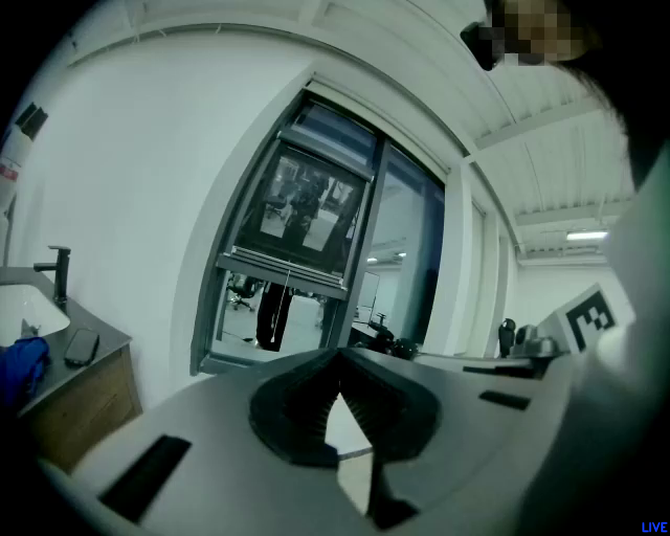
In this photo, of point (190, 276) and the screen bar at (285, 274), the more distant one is the screen bar at (285, 274).
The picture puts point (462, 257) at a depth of 1.097 meters.
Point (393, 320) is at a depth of 1.360 meters.
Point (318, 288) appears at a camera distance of 0.879 meters.
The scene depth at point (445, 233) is 1.281 meters.
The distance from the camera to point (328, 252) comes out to 0.916 meters.
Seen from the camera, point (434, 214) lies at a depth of 1.574 meters.
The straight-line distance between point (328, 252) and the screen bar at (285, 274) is 0.276 meters.
